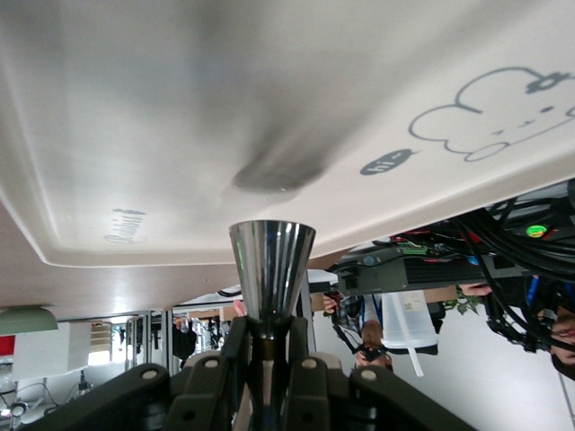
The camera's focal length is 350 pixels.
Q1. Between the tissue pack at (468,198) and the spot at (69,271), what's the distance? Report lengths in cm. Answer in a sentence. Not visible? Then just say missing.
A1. missing

